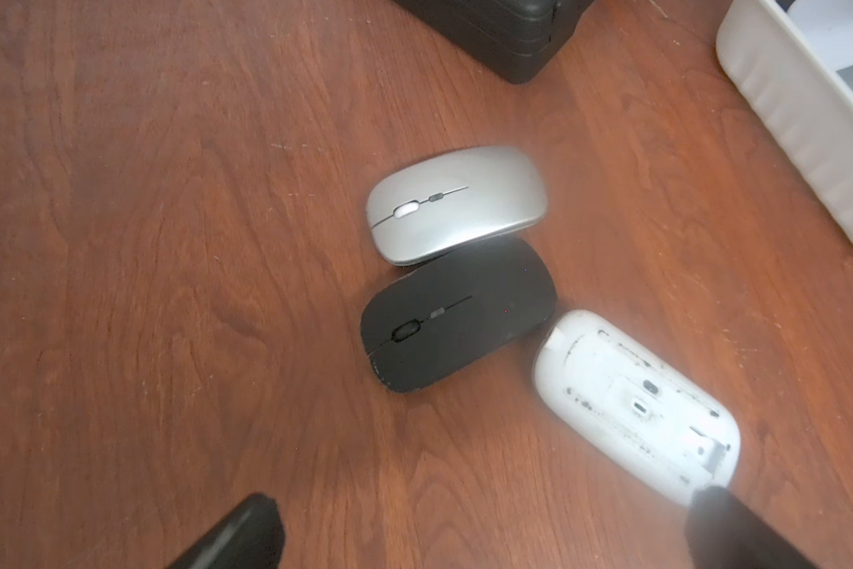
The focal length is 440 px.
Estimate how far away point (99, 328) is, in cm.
23.9
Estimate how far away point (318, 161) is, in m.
0.286
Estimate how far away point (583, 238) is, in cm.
28.2
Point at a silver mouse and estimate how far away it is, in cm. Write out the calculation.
Pixel: (471, 194)
Edge pixels: (371, 228), (538, 173)
Size in the image = sqrt((538 - 371)^2 + (228 - 173)^2) = 176 px
Actual size: about 10.7 cm
Distance = focal length * actual size / size in the image = 440 * 10.7 / 176 = 26.8 cm
